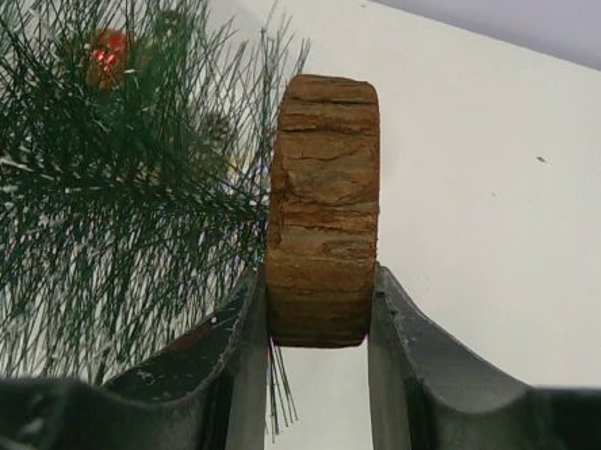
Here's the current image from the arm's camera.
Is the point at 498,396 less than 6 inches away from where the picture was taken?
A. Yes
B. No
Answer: A
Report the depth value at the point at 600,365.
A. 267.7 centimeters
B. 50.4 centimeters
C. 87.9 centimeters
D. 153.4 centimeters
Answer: B
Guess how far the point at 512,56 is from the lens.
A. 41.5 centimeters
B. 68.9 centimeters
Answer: B
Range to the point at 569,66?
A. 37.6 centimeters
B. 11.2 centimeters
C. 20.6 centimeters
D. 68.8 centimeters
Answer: D
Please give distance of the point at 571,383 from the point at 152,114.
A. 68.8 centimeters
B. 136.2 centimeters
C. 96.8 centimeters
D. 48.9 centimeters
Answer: D
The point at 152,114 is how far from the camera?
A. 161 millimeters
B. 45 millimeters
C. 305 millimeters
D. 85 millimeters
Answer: A
